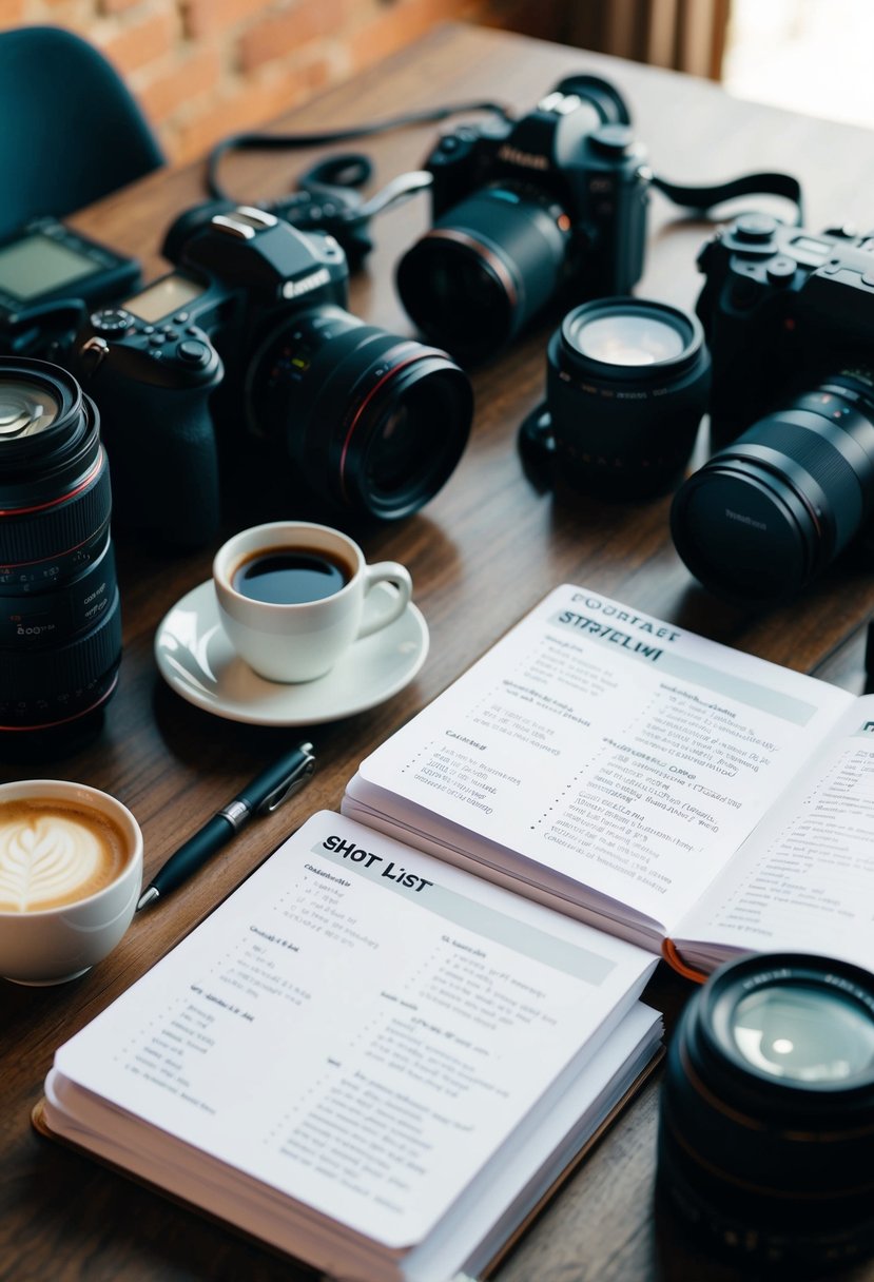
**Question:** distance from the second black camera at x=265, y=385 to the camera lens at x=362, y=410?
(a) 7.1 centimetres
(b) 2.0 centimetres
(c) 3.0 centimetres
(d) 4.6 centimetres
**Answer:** a

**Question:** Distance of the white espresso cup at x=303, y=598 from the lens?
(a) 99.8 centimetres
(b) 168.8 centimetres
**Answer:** a

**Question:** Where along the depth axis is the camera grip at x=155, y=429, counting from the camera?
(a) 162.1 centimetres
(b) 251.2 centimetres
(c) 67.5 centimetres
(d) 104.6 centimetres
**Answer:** d

